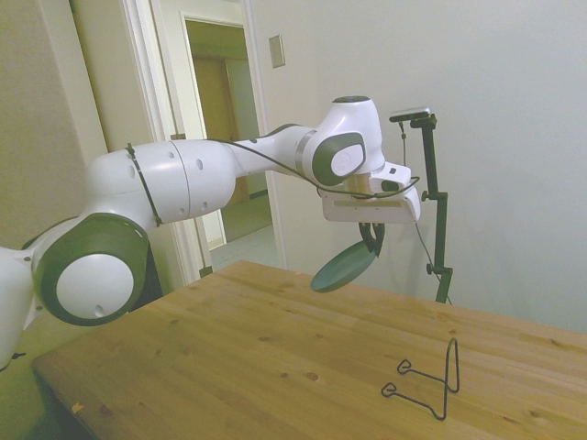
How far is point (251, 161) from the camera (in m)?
0.63
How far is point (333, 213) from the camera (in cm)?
77.1
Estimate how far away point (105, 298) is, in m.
0.36
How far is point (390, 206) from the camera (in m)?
0.70
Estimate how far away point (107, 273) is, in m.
0.36
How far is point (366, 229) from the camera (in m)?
0.77
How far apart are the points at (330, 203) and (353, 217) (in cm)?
5.6
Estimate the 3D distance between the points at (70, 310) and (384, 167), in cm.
53.8
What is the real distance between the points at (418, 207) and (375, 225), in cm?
9.9
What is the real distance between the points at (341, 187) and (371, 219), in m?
0.09
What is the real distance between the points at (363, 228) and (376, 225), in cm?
3.0
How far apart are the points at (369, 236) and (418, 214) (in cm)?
12.2
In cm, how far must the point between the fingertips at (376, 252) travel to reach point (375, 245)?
3.1
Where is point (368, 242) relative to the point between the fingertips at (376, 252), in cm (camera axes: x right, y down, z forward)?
-2.2, -2.4, -1.9
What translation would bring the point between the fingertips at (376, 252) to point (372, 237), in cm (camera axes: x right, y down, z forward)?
-1.3, -3.4, -2.3
